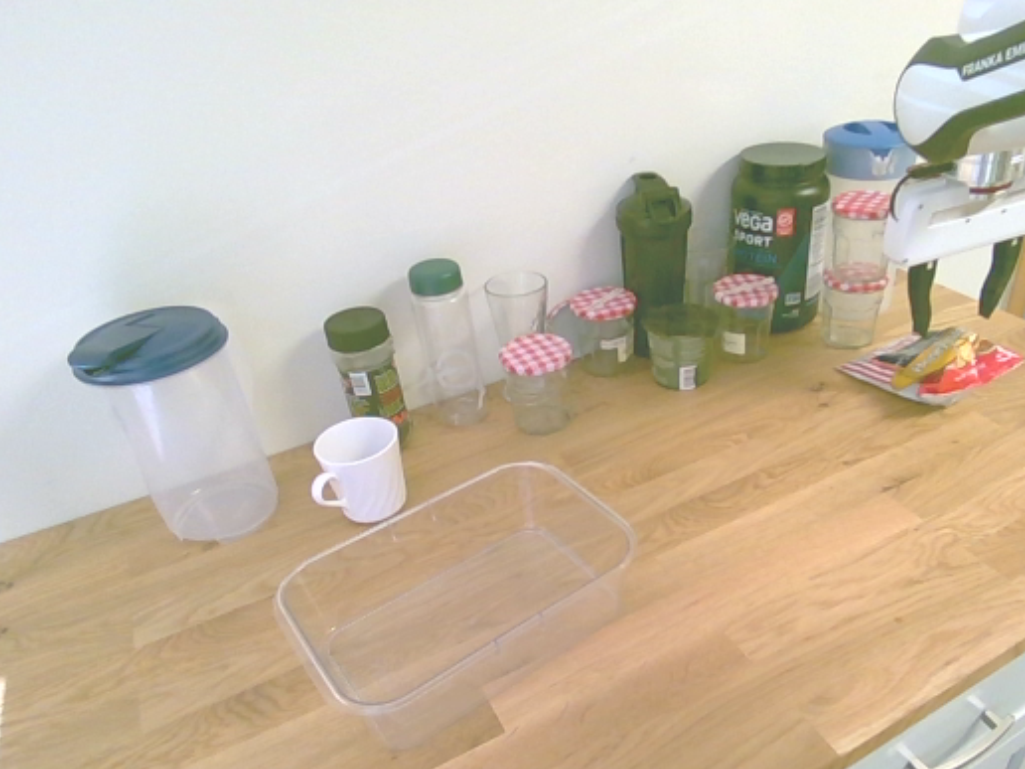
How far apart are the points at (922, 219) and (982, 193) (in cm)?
6.1
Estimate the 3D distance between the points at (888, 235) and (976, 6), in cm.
20.5
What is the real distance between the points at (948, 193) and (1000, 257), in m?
0.130
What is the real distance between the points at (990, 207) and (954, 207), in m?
0.043
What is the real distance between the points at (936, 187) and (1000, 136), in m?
0.127
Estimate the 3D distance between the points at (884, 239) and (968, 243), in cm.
8.9
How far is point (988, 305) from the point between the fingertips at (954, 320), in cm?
4.2
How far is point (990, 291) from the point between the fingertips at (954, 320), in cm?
4.8
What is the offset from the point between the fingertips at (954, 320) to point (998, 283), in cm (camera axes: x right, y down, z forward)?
3.6, -3.7, -2.6
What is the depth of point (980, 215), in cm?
80.7
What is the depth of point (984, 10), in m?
0.689
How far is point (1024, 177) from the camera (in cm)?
79.0
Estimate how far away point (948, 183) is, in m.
0.777
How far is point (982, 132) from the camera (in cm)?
63.1
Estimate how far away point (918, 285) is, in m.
0.852
